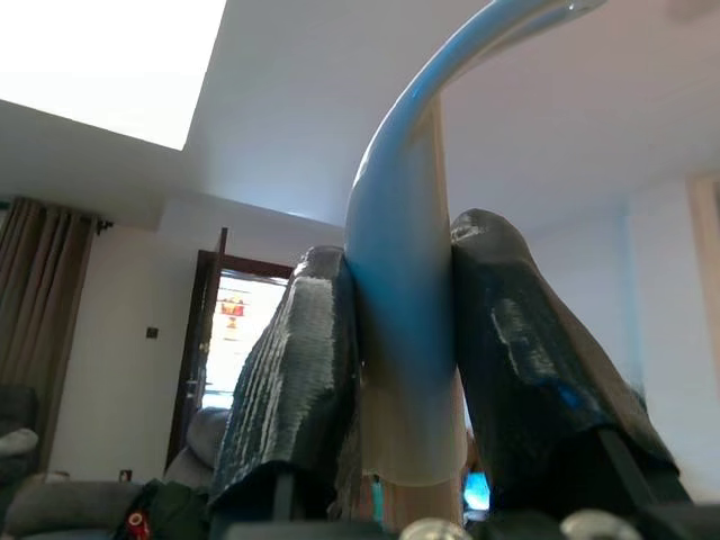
camera depth of point x=422, y=403: 3 in
range point x=417, y=289 to point x=422, y=403: 1 in
point x=420, y=248 to point x=408, y=487 dist: 2 in
camera range to point x=408, y=487: 4 in
point x=408, y=359 z distance from camera: 3 in
viewer distance to point x=404, y=233: 3 in
